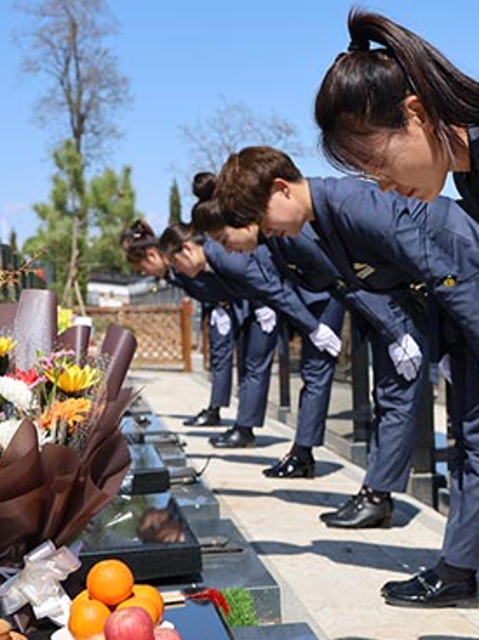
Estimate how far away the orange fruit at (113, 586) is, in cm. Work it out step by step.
Endpoints: (112, 558), (112, 607)
Physical size ≈ 10.0 cm
Apparent size = 607 - 558 = 49 px
Focal length ≈ 1100 px
Distance = focal length × physical size / apparent size = 1100 × 10.0 / 49 = 224.5 cm
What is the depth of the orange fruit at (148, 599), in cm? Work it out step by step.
Endpoints: (134, 586), (162, 619)
Physical size ≈ 8.9 cm
Apparent size = √((162 - 134)² + (619 - 586)²) = 43 px
Distance = focal length × physical size / apparent size = 1100 × 8.9 / 43 = 227.7 cm
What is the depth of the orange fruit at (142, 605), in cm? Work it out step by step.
Endpoints: (117, 605), (161, 621)
Physical size ≈ 9.2 cm
Apparent size = √((161 - 117)² + (621 - 605)²) = 47 px
Distance = focal length × physical size / apparent size = 1100 × 9.2 / 47 = 215.3 cm
